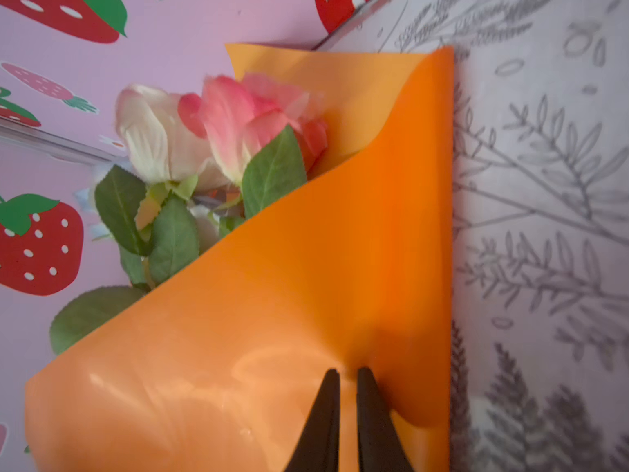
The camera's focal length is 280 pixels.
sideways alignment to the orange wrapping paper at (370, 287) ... right 9 millimetres
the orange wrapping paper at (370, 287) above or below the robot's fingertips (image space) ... above
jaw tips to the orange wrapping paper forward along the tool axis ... 17 millimetres
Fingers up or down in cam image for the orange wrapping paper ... up
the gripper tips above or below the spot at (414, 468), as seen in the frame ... above
